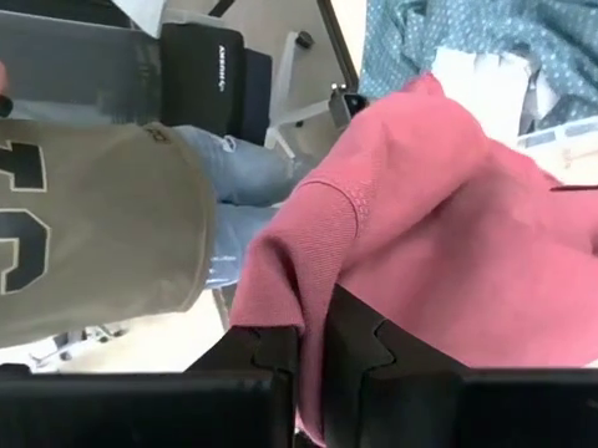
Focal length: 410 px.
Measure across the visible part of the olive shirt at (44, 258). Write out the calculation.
Actual size ≈ 36.7 cm
Edge pixels: (44, 123), (44, 336)
Size in pixels = 336 - 123 = 213 px
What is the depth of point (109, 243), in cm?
71.8
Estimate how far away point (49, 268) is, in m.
0.66
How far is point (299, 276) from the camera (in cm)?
8.4
